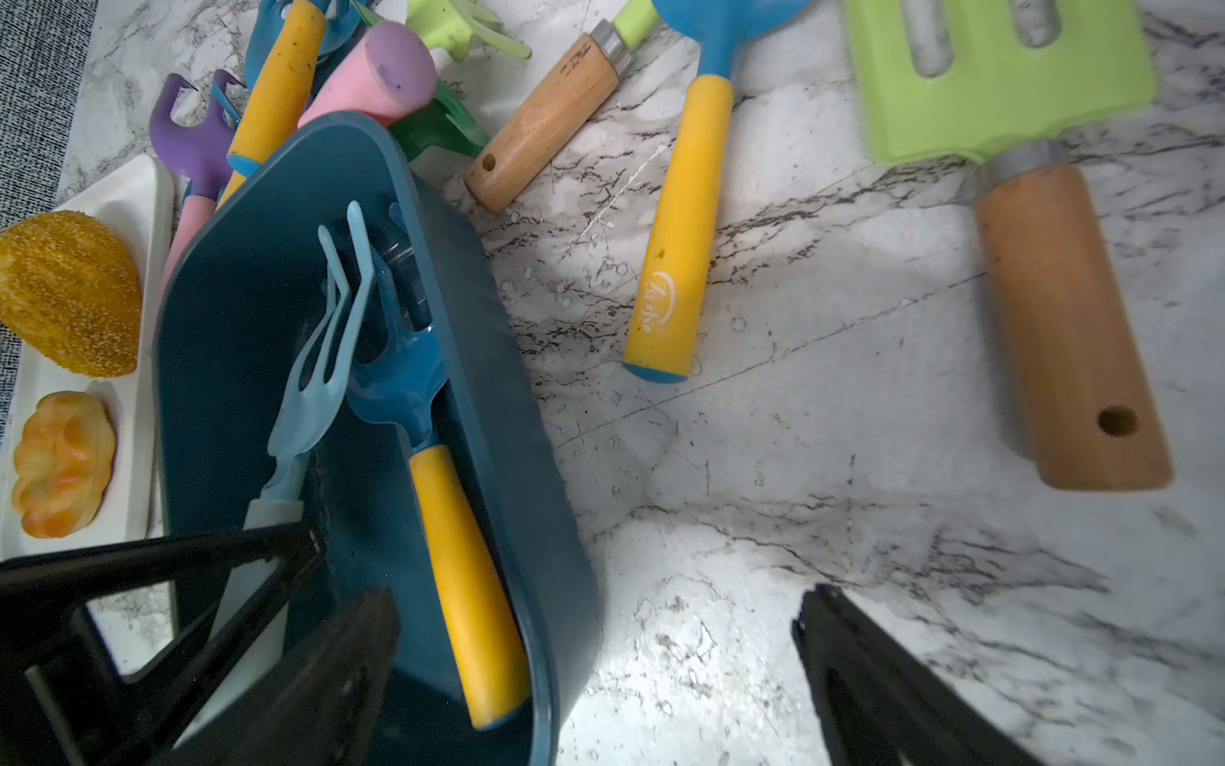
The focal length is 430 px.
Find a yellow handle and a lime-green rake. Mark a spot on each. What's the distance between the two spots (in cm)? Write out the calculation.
Yellow handle: pixel (665, 317), depth ≈ 14.9 cm
Lime-green rake: pixel (989, 113), depth ≈ 13.5 cm
Offset across the image ≈ 11.6 cm
Depth offset = 14.9 - 13.5 = 1.4 cm
Total distance = √(offset across the image² + depth offset²) = √(11.6² + 1.4²) = 11.7 cm
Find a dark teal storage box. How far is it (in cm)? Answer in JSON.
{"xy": [244, 299], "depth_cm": 22.3}
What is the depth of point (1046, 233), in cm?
11.7
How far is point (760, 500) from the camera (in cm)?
15.4
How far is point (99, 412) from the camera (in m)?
0.335
